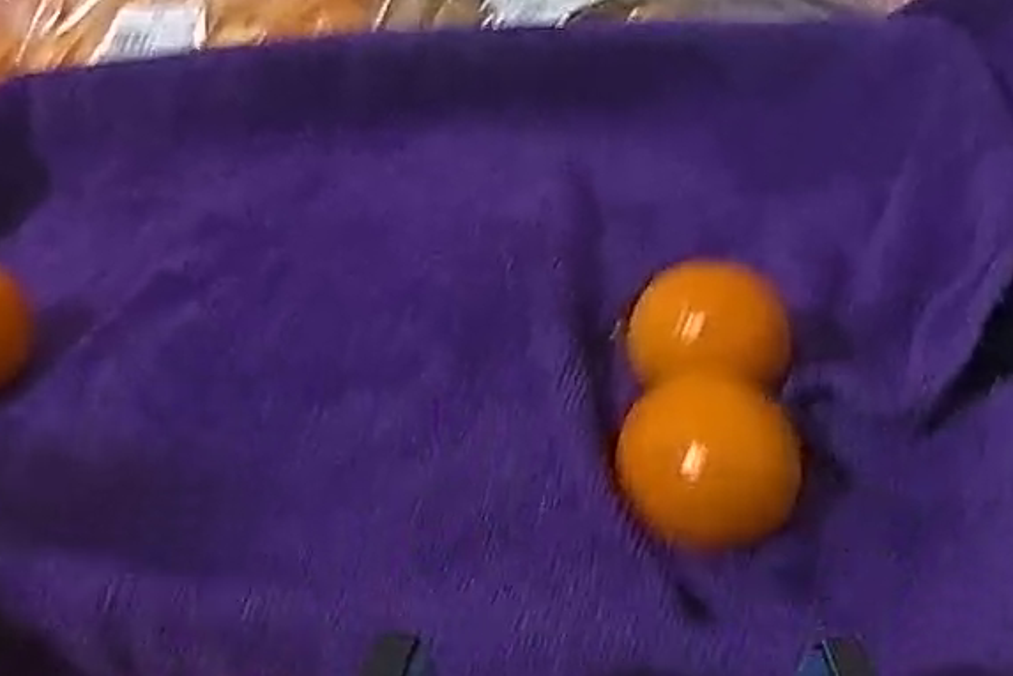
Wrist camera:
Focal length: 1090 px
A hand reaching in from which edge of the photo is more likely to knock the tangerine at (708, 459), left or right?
Right
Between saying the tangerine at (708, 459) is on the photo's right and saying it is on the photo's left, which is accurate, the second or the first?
The first
